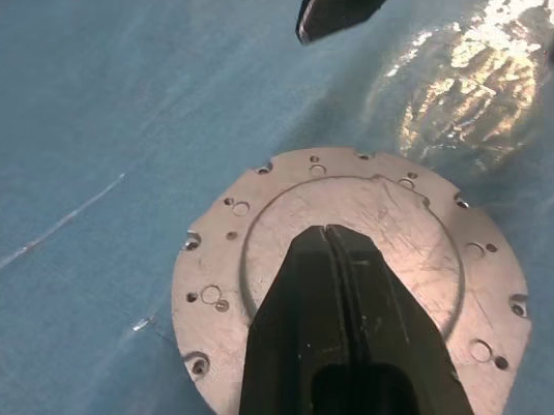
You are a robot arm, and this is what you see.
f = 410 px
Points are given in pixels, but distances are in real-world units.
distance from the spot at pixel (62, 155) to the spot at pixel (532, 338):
20.0cm
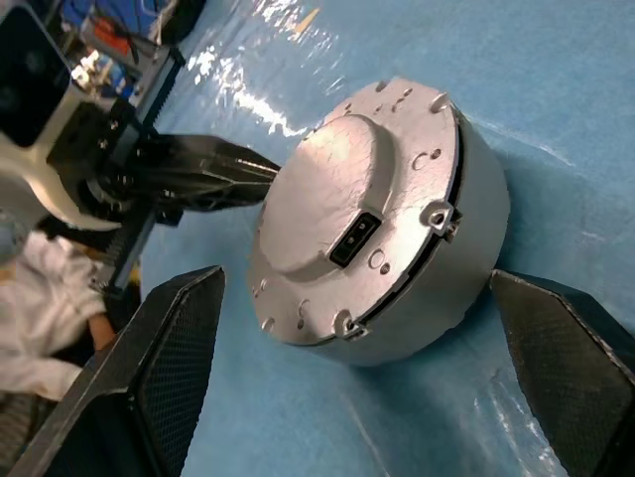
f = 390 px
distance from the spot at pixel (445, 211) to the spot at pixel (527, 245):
4.4cm
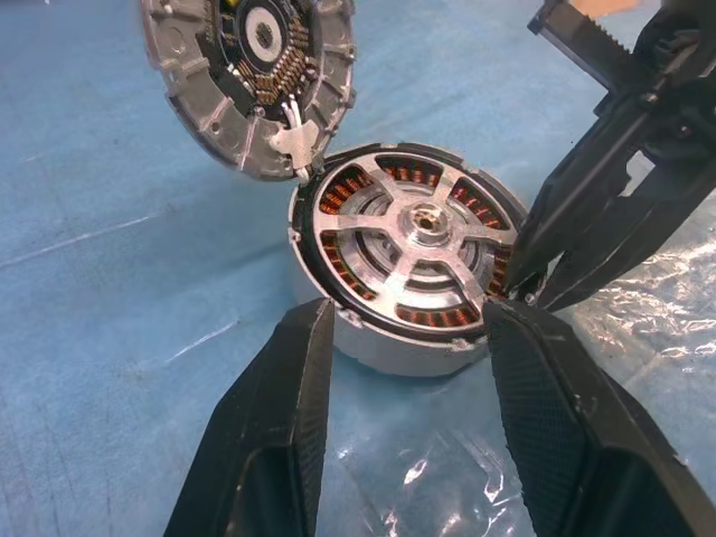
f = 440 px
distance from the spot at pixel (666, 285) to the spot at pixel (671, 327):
2.2cm
